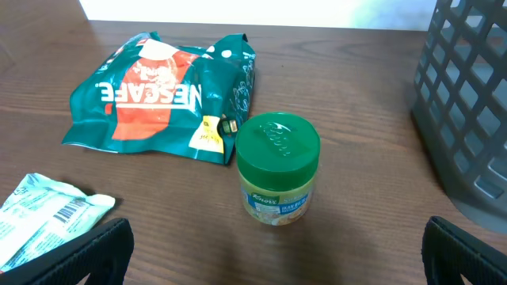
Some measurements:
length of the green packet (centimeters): 19.8
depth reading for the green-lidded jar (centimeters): 19.9
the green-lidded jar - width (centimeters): 5.9
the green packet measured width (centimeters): 12.4
